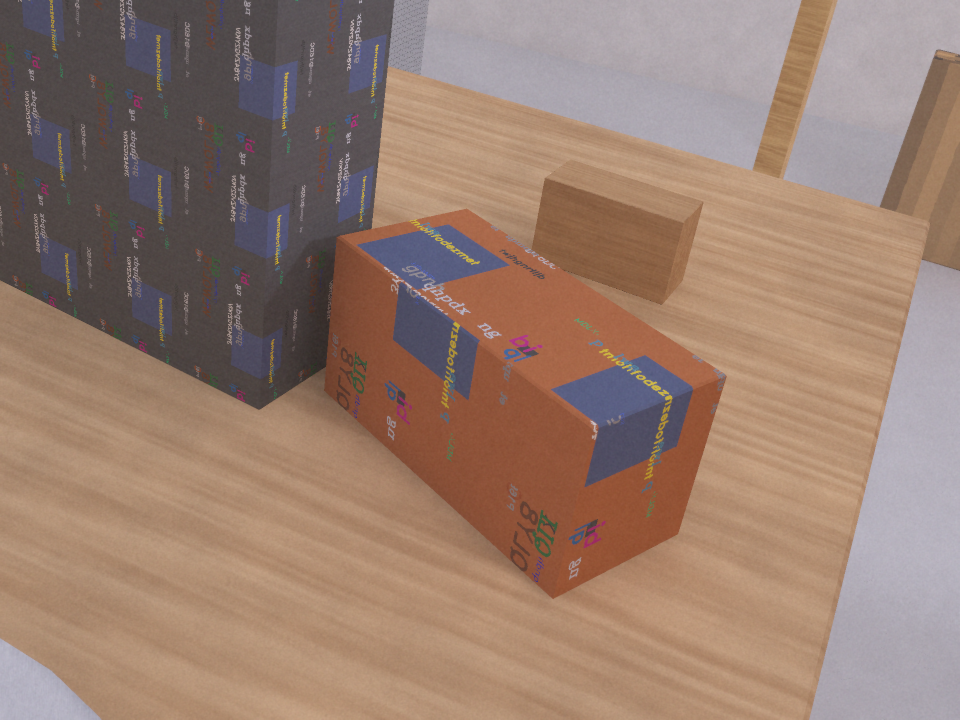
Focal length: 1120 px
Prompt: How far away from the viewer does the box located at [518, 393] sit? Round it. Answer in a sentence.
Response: The estimated depth of the box located at [518, 393] from the camera is 35 centimeters.

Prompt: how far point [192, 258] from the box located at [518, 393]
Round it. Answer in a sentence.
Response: Between point [192, 258] and the box located at [518, 393], the distance is 14 centimeters.

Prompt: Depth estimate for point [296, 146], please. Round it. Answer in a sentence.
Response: The camera is separated from point [296, 146] by 38 centimeters.

